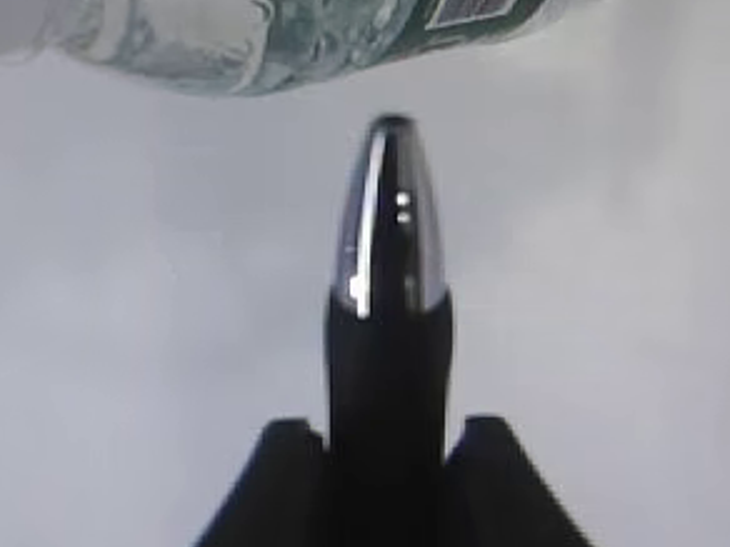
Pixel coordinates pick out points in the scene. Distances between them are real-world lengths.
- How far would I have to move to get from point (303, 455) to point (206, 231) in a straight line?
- Estimated: 330 mm.
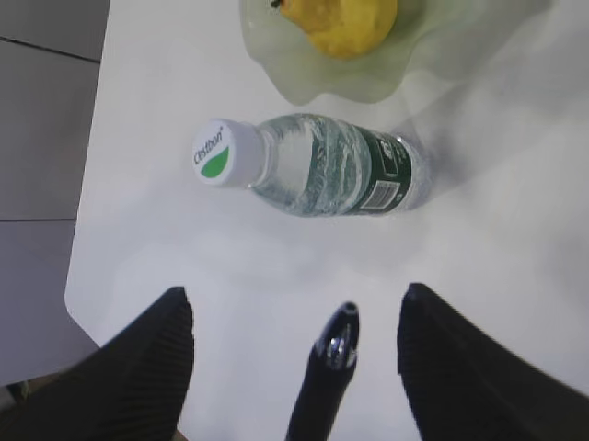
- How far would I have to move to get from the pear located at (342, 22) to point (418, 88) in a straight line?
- Estimated: 74 mm.
